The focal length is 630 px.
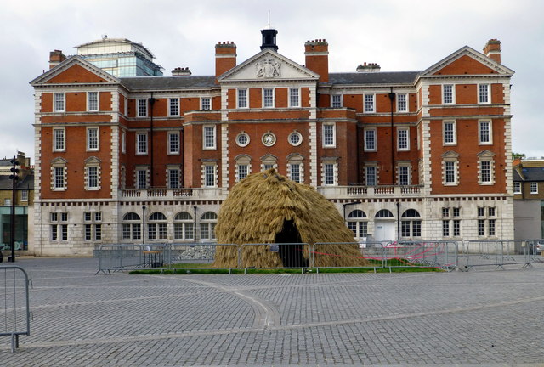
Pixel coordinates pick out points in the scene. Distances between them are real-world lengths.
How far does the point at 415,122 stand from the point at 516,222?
12508 millimetres

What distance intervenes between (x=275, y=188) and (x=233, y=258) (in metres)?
3.84

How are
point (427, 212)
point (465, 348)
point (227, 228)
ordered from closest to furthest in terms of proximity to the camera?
point (465, 348) < point (227, 228) < point (427, 212)

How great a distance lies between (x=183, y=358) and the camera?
415 inches

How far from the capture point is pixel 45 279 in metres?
26.2

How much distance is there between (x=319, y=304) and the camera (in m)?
16.9

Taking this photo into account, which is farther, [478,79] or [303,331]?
[478,79]

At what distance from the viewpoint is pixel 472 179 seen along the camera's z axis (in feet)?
167

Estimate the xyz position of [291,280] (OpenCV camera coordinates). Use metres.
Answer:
(0.76, 3.69, 24.00)

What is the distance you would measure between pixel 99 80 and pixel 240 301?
40.0 metres

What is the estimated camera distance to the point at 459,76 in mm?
51531

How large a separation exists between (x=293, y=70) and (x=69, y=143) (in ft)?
64.9

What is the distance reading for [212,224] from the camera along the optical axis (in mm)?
52062

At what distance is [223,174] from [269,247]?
24.5m

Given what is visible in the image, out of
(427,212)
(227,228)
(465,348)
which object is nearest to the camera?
(465,348)

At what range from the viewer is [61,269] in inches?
1286

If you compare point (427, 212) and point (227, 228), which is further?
point (427, 212)

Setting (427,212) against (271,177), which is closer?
(271,177)

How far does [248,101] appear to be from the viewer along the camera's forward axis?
172ft

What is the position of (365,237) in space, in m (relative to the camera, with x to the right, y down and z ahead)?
(7.42, 4.26, 49.94)

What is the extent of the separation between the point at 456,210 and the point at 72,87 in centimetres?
3341

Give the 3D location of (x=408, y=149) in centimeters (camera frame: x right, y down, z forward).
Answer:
(1193, -294, 5531)

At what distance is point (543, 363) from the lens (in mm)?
9883
